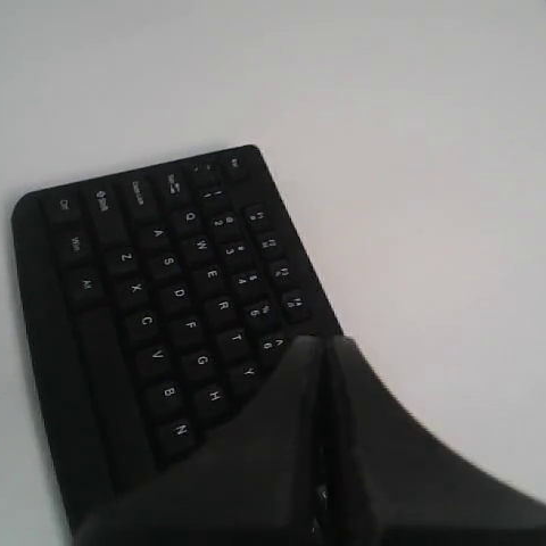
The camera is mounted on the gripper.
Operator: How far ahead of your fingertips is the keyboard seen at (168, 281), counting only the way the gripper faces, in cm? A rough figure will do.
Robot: 17 cm
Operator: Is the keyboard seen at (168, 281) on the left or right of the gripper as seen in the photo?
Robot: left
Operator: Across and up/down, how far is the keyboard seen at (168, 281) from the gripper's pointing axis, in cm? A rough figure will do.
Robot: left by 8 cm / down by 4 cm
